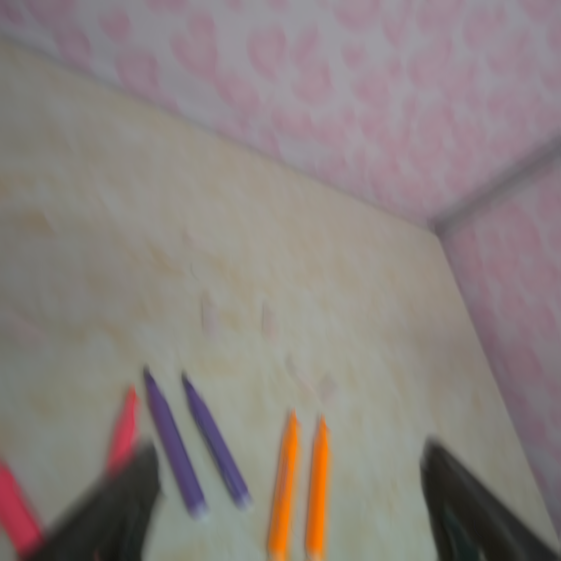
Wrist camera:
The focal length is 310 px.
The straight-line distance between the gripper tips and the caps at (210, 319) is 27.7 centimeters.
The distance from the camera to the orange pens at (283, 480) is 32.0 centimeters.
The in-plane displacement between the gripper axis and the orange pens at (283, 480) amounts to 0.2 centimeters to the left and 22.6 centimeters down.
